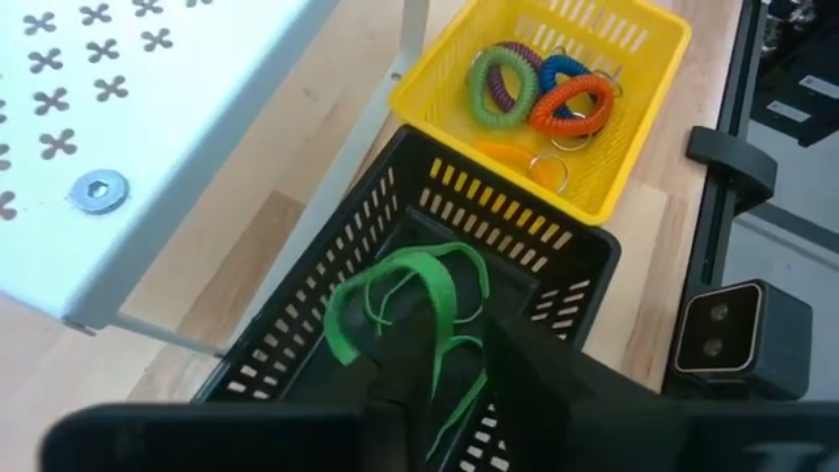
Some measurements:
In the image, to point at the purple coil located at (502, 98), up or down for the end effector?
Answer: up
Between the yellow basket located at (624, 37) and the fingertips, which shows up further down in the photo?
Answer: the fingertips
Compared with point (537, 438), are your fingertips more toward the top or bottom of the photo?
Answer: top
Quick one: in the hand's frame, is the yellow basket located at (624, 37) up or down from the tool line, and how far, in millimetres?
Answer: up by 84 mm
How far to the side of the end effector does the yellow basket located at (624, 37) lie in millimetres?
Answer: right by 113 mm
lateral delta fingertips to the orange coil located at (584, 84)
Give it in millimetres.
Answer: right by 85 mm
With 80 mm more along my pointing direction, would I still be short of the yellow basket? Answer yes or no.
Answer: yes
